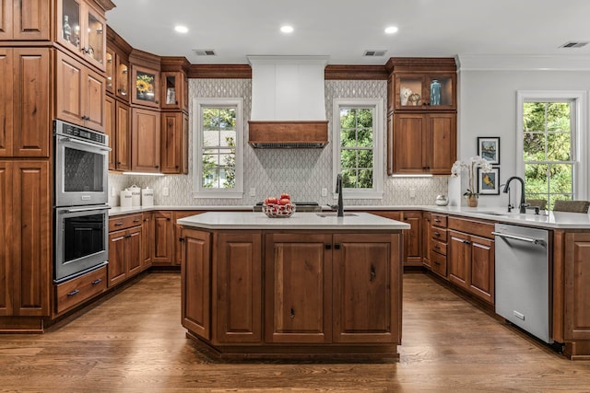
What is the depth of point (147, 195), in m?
5.344
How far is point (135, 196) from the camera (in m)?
5.211
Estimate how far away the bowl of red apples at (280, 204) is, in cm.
268.2
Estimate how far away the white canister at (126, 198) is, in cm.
502.0
